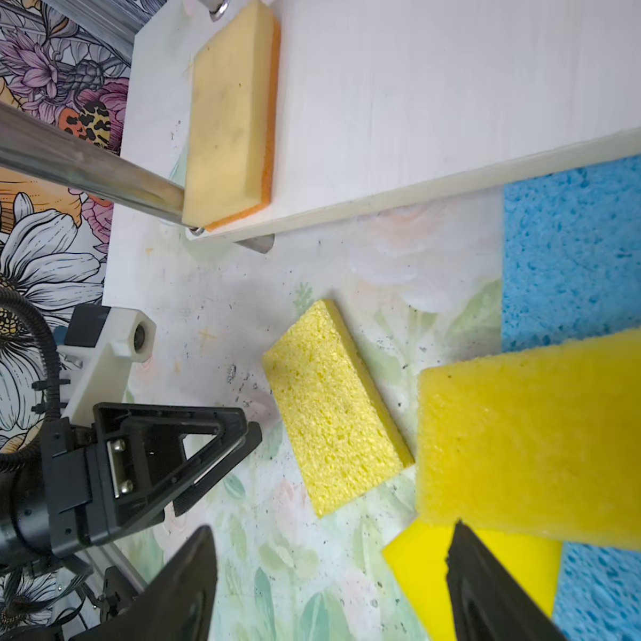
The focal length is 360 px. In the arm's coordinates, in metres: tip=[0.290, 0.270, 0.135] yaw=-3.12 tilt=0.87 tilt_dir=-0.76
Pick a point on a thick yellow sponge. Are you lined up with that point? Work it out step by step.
Thick yellow sponge: at (617, 439)
Spot straight below the gripper: (453, 476)
Gap right in the picture ≈ 0.057 m
Gap up in the picture ≈ 0.021 m
Picture right, in the arm's axes = (cos(yaw), sin(yaw)) = (cos(-3.12), sin(-3.12)) = (-1.000, -0.022)
Picture up, in the arm's axes = (-sin(yaw), cos(yaw)) = (0.022, -1.000)
Move = gap right × picture right + gap up × picture up = 0.057 × (-1.000, -0.022) + 0.021 × (0.022, -1.000) = (-0.057, -0.022) m
Target = tip + move = (0.290, 0.270) + (-0.057, -0.022) = (0.233, 0.248) m
Distance to move = √((-0.057)² + (-0.022)²) = 0.061 m
Lined up (within 0.02 m)? 0.061 ≥ 0.02, so no
